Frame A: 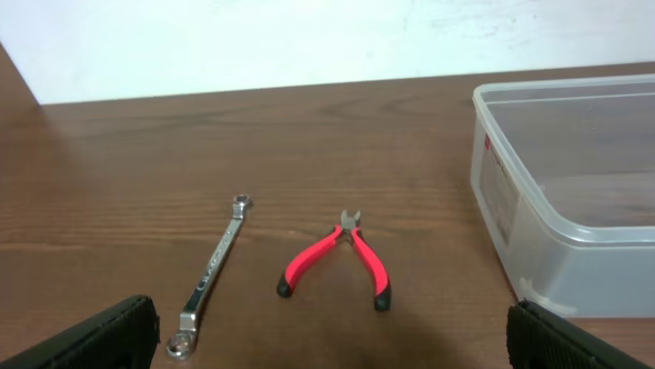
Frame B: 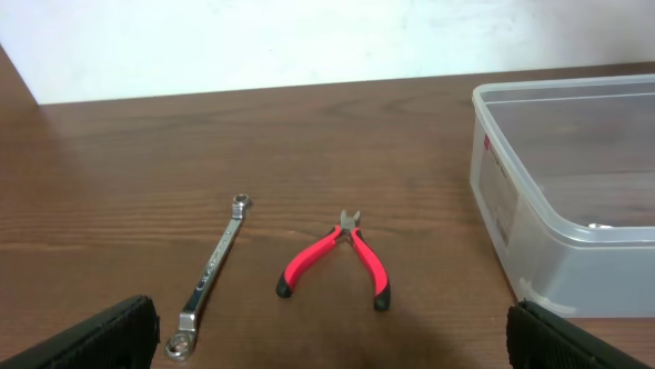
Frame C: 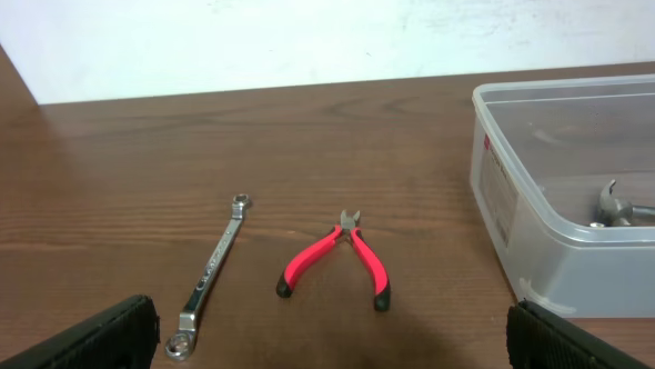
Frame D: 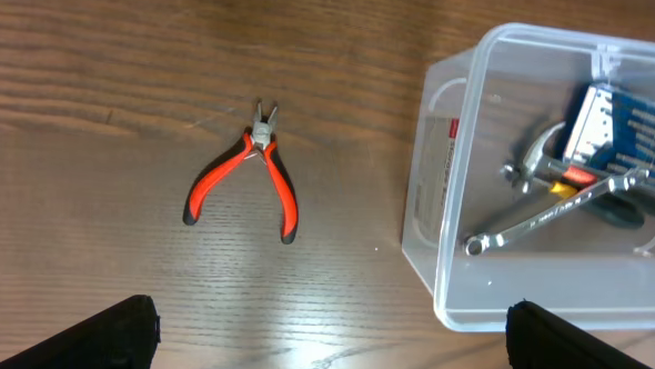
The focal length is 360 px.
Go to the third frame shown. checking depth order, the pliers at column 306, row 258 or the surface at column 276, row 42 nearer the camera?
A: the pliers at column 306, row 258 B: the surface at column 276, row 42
A: the pliers at column 306, row 258
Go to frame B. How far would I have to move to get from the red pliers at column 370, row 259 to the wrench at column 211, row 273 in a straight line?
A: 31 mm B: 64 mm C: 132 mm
C: 132 mm
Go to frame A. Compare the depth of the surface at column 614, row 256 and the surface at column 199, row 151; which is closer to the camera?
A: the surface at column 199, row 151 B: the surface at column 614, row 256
B: the surface at column 614, row 256
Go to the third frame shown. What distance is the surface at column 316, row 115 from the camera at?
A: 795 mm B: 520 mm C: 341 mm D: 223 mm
B: 520 mm
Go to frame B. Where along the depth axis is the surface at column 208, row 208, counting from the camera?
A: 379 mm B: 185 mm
A: 379 mm
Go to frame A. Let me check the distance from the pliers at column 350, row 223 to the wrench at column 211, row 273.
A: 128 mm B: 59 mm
A: 128 mm
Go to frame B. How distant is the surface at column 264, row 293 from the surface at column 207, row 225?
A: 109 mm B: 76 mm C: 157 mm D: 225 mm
A: 109 mm
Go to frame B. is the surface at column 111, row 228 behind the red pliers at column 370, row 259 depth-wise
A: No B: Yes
B: Yes
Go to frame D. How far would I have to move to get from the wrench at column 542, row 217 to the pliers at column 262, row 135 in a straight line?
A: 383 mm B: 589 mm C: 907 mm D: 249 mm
D: 249 mm
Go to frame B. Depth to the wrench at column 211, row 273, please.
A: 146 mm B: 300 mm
B: 300 mm
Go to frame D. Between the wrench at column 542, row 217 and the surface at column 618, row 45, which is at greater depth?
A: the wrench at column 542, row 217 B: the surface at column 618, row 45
A: the wrench at column 542, row 217
